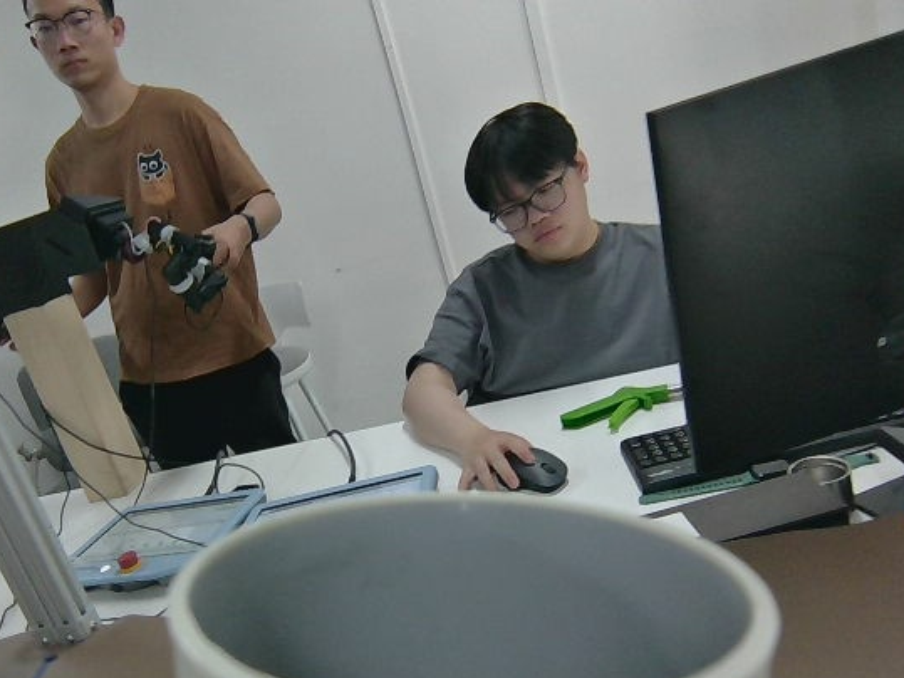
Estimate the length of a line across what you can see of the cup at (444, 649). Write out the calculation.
Actual size ≈ 7.9 cm
Edges: (175, 649), (774, 649)
Size in pixels = 774 − 175 = 599 px
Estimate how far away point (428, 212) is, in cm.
249.3
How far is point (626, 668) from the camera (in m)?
0.138
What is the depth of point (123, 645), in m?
0.787
